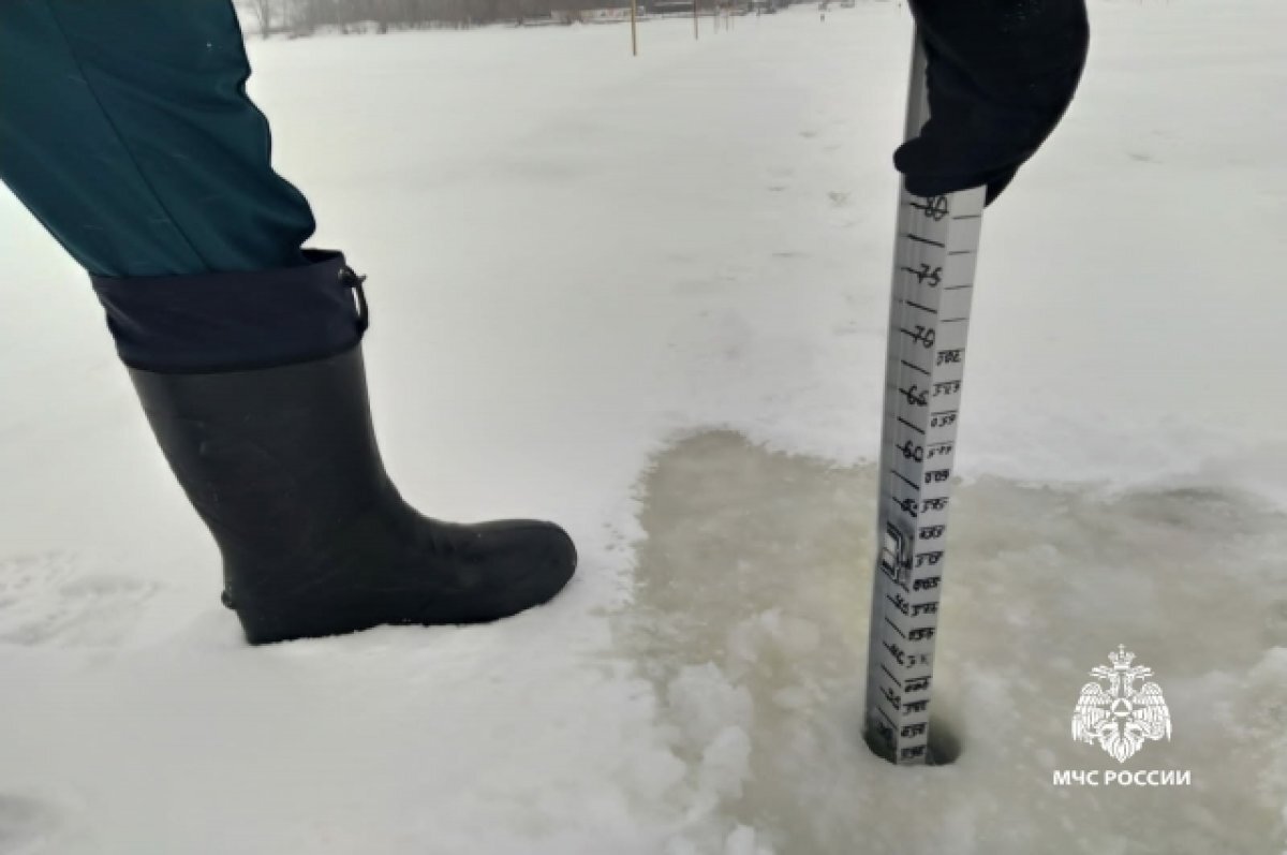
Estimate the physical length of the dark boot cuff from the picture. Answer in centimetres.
Around 20.5 cm, longest side.
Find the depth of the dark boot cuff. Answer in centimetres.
It's roughly 81.7 cm from the lens.
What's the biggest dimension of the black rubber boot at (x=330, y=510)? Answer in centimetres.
About 41.0 cm.
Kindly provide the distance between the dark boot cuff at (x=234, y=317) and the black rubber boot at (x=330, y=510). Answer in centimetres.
About 19.7 cm, straight-line.
